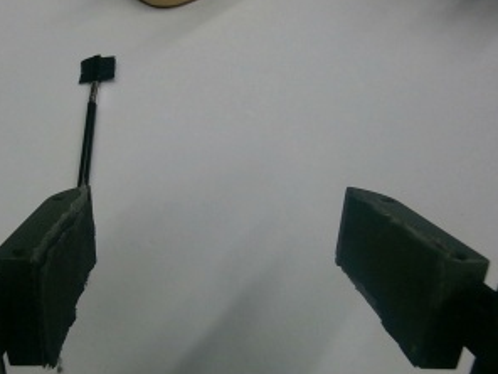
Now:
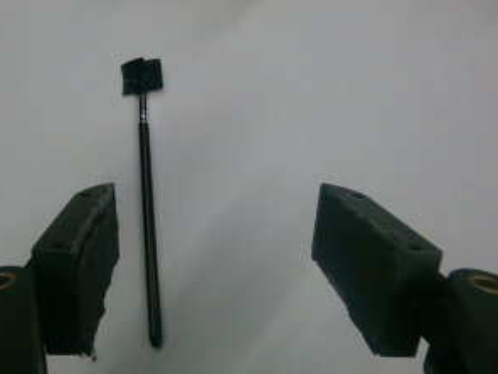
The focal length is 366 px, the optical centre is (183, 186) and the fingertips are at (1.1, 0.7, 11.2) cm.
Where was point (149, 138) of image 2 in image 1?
[96, 116]
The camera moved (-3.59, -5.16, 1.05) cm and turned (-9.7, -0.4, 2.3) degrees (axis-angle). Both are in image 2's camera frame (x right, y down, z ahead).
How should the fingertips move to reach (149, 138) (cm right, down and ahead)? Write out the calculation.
Same point in image 1: (96, 116)
Lens distortion: small
Corrected for the turn = (96, 116) rotated by (9.7, 0.4, -2.3) degrees = (90, 53)
Parallax in y = 53 - 138 = -85 px
Pixels from centre = 53 - 186 = -133 px
Depth = (focal length * move down - pixels from centre * move ahead) / parallax = (366 * (-5.16) - (-133) * 1.05) / (-85) = (-1888.56 - (-139.65)) / (-85) = -1748.91 / (-85) = 20.6 cm
Right of the camera = (x - centre x) * depth / focal length = (149 - 183) * 20.6 / 366 = -1.9 cm
Down from the camera = (y - centre y) * depth / focal length = (138 - 186) * 20.6 / 366 = -2.7 cm
From the fingertips = (right, down, depth) - fingertips = (-1.9, -2.7, 20.6) - (1.1, 0.7, 11.2) = (-3.0, -3.4, 9.4) cm
Would the fingertips close on that exact spot? no
